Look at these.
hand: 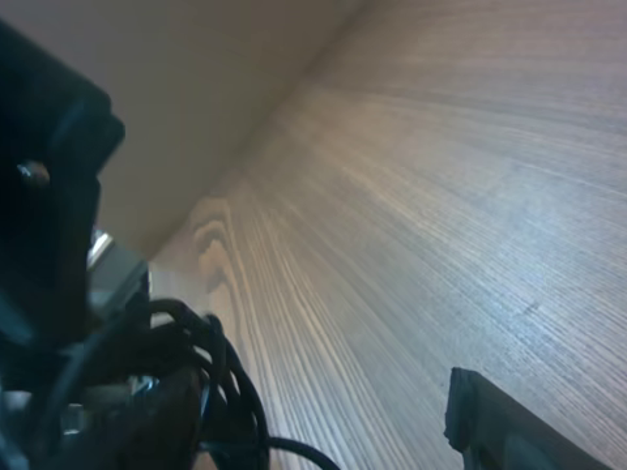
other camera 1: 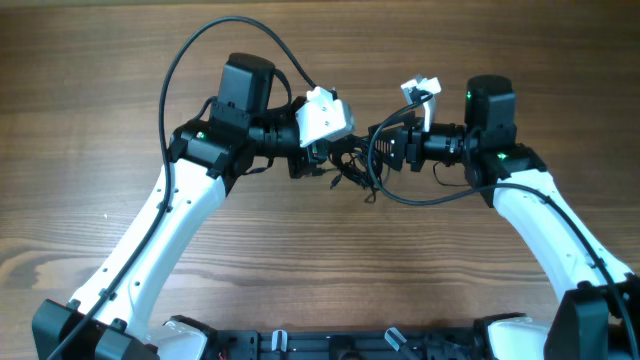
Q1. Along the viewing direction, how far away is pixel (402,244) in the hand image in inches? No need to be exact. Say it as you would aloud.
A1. Sixteen inches.

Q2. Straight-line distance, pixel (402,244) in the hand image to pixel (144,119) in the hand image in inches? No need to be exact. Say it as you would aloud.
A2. Twenty-five inches.

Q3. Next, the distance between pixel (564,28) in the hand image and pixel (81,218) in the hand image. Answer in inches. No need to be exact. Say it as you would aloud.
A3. Eighteen inches.

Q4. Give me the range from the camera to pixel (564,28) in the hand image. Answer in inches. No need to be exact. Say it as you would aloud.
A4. Sixteen inches.

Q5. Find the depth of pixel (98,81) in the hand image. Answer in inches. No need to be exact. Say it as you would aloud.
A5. Thirty inches.

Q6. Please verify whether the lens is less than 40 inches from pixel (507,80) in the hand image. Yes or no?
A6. Yes.

